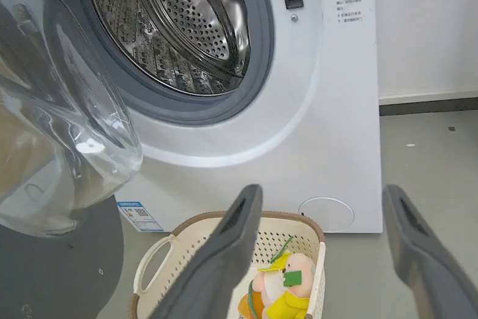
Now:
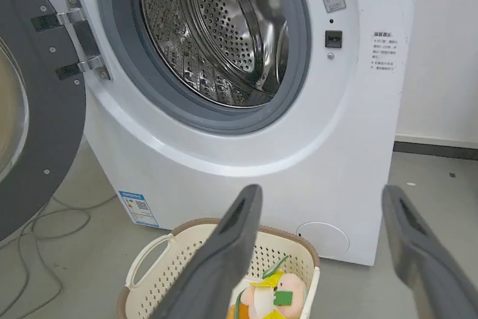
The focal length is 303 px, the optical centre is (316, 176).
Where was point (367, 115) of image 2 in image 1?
[344, 75]
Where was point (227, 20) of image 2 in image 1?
[192, 9]
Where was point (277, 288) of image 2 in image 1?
[286, 270]
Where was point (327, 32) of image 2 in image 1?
out of view
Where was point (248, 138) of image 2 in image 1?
[230, 124]
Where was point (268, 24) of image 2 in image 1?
[234, 4]
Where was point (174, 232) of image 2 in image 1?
[175, 232]
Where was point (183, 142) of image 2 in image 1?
[166, 140]
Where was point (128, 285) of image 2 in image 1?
[136, 291]
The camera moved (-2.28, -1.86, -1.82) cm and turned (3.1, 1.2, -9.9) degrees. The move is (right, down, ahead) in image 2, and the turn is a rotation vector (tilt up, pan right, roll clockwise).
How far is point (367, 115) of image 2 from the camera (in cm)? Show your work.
Same point in image 1: (344, 75)
Lens distortion: small
Without the rotation = (344, 75) rotated by (-3.1, -1.2, 9.9) degrees = (352, 99)
Shift in y = 99 − 115 = -16 px
Pixels from centre = 99 − 176 = -77 px
Depth = (focal length × move down − pixels from centre × move ahead) / shift = (303 × (-1.86) − (-77) × (-1.82)) / (-16) = (-563.58 − 140.14) / (-16) = -703.72 / (-16) = 44.0 cm
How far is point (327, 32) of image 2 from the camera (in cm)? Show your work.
Same point in image 1: out of view, so can't triangulate
Estimated depth ≈ 39.7 cm
